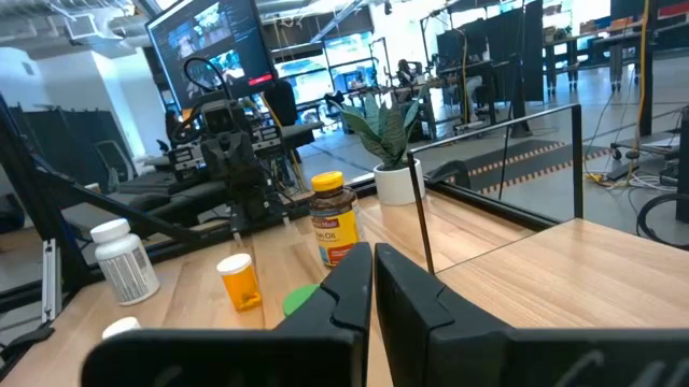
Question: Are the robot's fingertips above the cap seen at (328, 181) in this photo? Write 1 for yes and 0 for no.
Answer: 0.

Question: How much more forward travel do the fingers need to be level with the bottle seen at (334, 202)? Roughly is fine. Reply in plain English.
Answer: 35 cm more.

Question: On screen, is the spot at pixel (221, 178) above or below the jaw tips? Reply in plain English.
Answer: The spot at pixel (221, 178) appears above the jaw tips in the photo.

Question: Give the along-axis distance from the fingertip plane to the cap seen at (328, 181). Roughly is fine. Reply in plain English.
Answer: The cap seen at (328, 181): 37 cm.

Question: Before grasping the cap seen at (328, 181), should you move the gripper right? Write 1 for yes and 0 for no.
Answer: 0

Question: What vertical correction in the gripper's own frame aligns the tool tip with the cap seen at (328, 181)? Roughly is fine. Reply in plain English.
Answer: The up/down move of the end effector in its own frame that lines it up with the cap seen at (328, 181) is 10 cm down.

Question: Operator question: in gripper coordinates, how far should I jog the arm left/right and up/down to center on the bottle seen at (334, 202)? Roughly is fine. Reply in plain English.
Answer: It's 2 cm to the left and 12 cm down in the gripper's frame.

